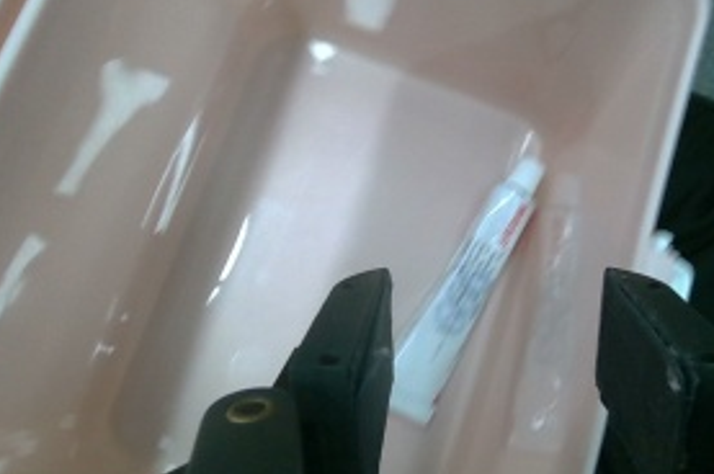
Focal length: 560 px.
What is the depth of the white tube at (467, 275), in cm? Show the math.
Real size ≈ 13.4 cm
Opposite edges: (400, 414), (524, 159)
Size in pixels = √((524 - 400)² + (414 - 159)²) = 284 px
Depth = focal length × real size / size in pixels = 560 × 13.4 / 284 = 26.4 cm
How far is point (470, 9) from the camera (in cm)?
22.1
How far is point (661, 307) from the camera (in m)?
0.086
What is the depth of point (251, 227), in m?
0.250
